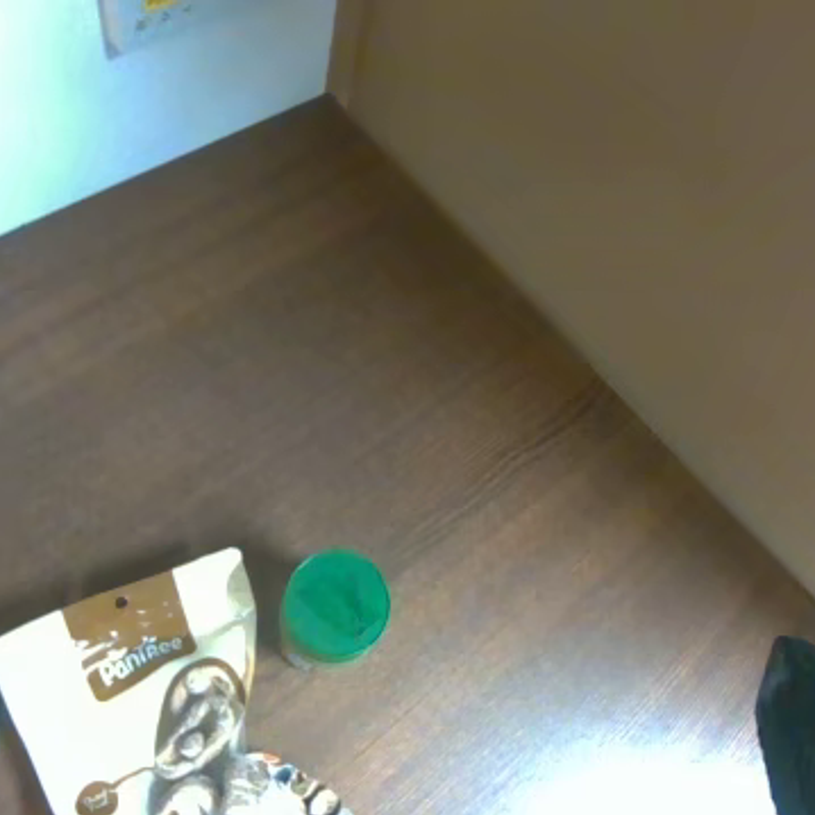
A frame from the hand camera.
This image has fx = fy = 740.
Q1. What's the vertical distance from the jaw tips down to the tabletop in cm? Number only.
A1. 44

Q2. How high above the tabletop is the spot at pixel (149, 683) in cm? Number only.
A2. 3

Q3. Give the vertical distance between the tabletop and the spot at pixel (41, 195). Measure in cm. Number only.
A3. 2

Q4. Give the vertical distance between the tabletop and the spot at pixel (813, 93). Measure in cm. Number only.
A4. 29

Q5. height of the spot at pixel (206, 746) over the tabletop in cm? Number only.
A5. 3

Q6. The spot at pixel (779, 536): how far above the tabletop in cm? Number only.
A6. 2

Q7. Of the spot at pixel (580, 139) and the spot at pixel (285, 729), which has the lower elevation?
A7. spot at pixel (285, 729)

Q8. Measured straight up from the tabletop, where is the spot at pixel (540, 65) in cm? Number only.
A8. 19

